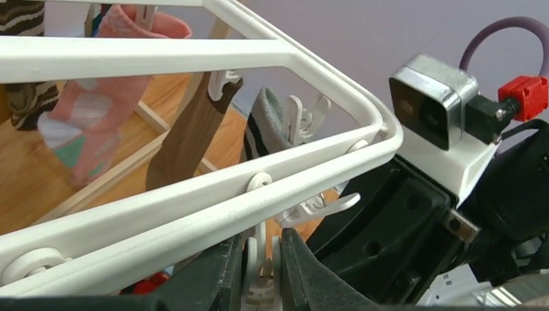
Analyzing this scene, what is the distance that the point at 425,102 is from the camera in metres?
0.207

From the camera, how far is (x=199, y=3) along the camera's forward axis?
278 mm

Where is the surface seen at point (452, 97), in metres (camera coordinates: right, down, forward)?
(0.088, -0.029, 0.200)

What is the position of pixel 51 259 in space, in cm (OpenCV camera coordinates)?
(-4.9, 2.3, 8.4)

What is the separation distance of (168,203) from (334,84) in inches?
5.79

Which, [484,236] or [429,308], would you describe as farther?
[484,236]

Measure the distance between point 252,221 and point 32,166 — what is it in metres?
0.611

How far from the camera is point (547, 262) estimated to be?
1.056 feet

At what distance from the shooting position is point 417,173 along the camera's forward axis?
0.737 ft

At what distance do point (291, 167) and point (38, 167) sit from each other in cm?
59.3

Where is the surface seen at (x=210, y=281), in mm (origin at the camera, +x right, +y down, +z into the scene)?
(-14, 28, 87)

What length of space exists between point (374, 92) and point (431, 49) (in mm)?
129

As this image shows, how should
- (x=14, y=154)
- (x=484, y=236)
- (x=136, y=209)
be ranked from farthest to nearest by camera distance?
1. (x=14, y=154)
2. (x=484, y=236)
3. (x=136, y=209)

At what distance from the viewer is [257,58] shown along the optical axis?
22.6 cm

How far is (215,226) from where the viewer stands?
10.8 centimetres

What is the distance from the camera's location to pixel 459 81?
20.5cm

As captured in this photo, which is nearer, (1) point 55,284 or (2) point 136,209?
(1) point 55,284

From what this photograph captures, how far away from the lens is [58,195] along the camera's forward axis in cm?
59.9

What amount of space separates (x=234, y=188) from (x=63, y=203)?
56.0cm

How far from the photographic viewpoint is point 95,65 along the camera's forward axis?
0.164 metres

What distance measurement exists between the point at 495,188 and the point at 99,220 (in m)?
0.258

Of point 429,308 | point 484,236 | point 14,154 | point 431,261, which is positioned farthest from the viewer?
point 14,154

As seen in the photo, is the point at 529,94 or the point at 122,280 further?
the point at 529,94
